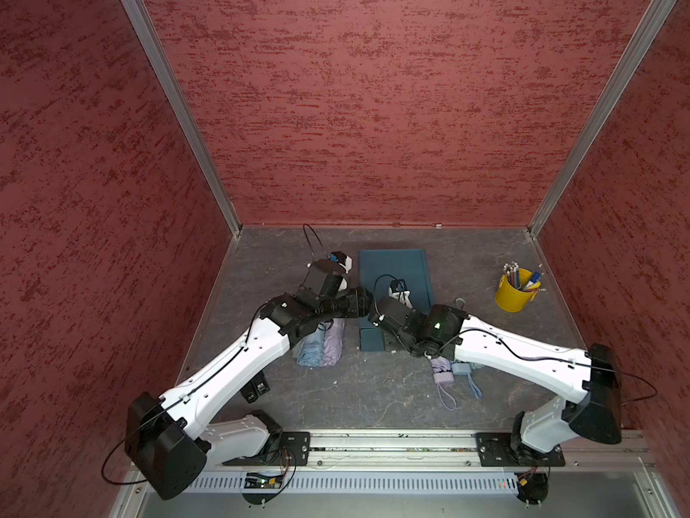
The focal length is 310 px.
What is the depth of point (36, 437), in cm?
52.6
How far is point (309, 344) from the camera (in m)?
0.842
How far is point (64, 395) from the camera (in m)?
0.574
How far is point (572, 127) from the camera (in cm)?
95.9
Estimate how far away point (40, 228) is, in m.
0.529
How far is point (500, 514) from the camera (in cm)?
134.0
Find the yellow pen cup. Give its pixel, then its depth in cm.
(508, 298), 94.9 cm
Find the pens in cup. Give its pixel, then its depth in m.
(512, 269), 0.894 m
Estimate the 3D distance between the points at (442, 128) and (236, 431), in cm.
92.2
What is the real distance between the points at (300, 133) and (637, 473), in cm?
124.8
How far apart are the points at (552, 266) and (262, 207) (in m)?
1.118
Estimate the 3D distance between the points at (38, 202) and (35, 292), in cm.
15.0
